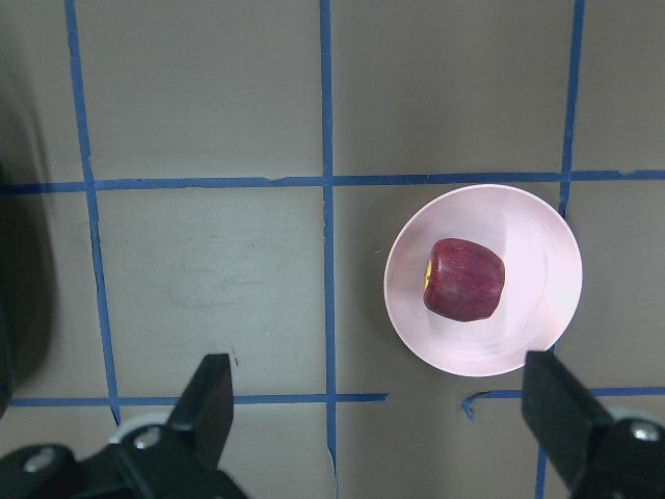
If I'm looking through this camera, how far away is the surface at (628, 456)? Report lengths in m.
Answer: Around 0.09 m.
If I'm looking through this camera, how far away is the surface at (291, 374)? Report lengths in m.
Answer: Around 0.53 m.
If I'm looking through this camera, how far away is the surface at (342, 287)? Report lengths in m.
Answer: Around 0.51 m.
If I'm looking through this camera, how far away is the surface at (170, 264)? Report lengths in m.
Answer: Around 0.51 m.
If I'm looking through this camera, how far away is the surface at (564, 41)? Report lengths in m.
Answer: Around 0.47 m.
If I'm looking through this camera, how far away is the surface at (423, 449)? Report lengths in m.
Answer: Around 0.55 m.
